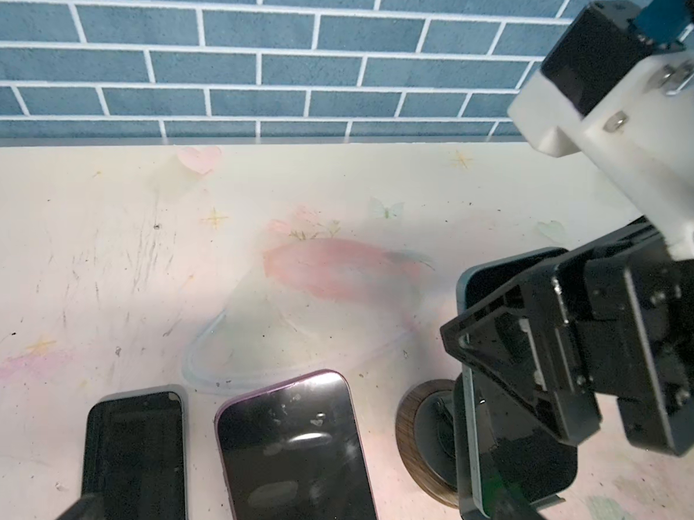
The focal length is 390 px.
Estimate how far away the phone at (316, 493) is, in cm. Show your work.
True size ≈ 7.1 cm
Edges: (232, 512), (369, 482)
Apparent size = √((369 − 232)² + (512 − 482)²) = 140 px
Distance = focal length × true size / apparent size = 390 × 7.1 / 140 = 19.8 cm
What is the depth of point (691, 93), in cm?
11.9
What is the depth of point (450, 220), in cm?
45.6
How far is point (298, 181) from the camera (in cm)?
47.1
